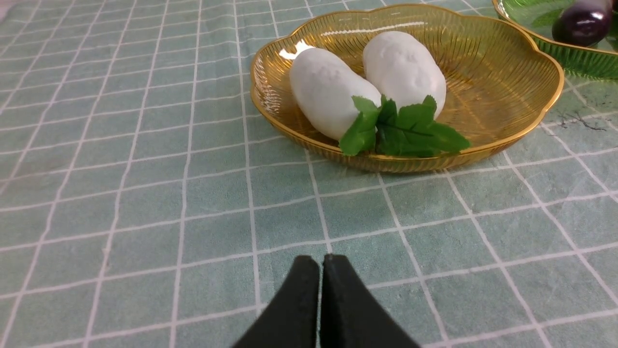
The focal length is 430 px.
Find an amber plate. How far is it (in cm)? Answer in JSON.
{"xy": [505, 78], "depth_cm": 39.1}
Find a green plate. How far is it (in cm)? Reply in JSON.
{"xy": [591, 62], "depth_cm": 36.5}
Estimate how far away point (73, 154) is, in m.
0.369
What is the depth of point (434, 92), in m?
0.323
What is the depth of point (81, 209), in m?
0.318
